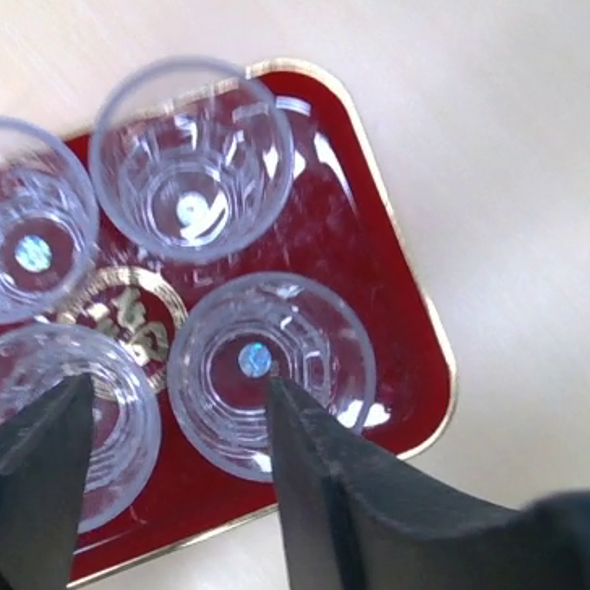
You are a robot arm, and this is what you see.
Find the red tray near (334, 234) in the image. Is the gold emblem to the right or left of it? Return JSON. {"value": "left"}
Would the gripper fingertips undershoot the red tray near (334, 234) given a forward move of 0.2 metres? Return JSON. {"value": false}
